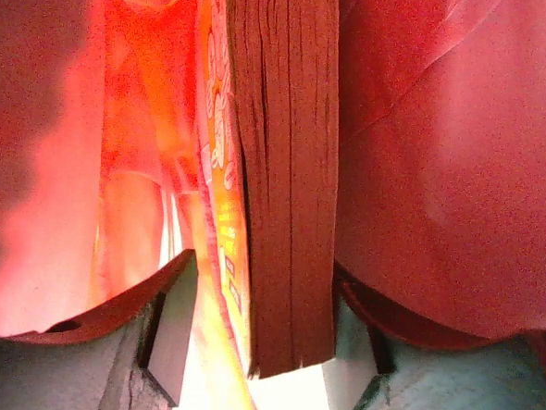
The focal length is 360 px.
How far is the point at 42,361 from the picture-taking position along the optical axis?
0.044 metres

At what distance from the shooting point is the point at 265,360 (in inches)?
4.08

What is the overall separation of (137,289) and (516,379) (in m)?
0.087

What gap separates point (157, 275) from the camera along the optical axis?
110 mm

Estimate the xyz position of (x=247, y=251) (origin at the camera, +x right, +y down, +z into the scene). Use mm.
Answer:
(-7, 13, 101)

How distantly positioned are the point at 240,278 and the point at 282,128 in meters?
0.046

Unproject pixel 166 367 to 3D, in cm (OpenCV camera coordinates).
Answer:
(-2.9, 4.4, 9.7)

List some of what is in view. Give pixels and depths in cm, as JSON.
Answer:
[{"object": "book", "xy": [291, 167], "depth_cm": 10.2}]

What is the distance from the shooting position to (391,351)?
63 mm

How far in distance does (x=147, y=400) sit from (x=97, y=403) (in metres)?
0.024

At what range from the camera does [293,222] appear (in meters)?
0.104

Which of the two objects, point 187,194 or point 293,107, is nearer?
point 293,107

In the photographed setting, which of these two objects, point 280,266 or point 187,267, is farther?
point 187,267

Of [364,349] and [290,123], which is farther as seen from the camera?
[290,123]

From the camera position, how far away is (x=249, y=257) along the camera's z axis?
0.100 meters

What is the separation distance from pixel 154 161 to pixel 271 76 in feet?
0.714

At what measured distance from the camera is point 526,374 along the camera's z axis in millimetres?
36

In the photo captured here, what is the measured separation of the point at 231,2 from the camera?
0.095 m
